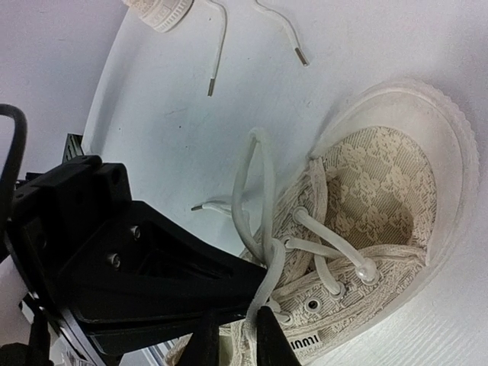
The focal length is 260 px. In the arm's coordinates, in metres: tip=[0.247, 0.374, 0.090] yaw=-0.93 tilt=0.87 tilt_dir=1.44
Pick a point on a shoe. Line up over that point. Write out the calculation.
Shoe: pixel (370, 221)
Going straight down, the gripper lands at: (290, 292)
Gap right in the image ≈ 0.034 m
Gap up in the image ≈ 0.035 m
Image right, in the arm's axes = (cos(yaw), sin(yaw)) = (cos(-0.93), sin(-0.93)) = (0.598, -0.802)
Image up, in the arm's axes = (-sin(yaw), cos(yaw)) = (0.802, 0.598)
Move = gap right × image right + gap up × image up = 0.034 × (0.598, -0.802) + 0.035 × (0.802, 0.598) = (0.048, -0.006) m
New position = tip + move = (0.247, 0.374) + (0.048, -0.006) = (0.295, 0.368) m
Distance to move = √(0.048² + (-0.006)²) = 0.048 m
Lined up to begin with (within 0.02 m)? 0.048 ≥ 0.02, so no
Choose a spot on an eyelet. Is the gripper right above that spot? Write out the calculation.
Eyelet: pixel (314, 304)
Going straight down, the gripper lands at: (290, 292)
Gap right in the image ≈ 0.011 m
Gap up in the image ≈ -0.006 m
Image right, in the arm's axes = (cos(yaw), sin(yaw)) = (cos(-0.93), sin(-0.93)) = (0.598, -0.802)
Image up, in the arm's axes = (-sin(yaw), cos(yaw)) = (0.802, 0.598)
Move = gap right × image right + gap up × image up = 0.011 × (0.598, -0.802) + (-0.006) × (0.802, 0.598) = (0.002, -0.012) m
New position = tip + move = (0.247, 0.374) + (0.002, -0.012) = (0.249, 0.362) m
Distance to move = √(0.002² + (-0.012)²) = 0.012 m
Lined up (within 0.02 m)? 0.012 < 0.02, so yes
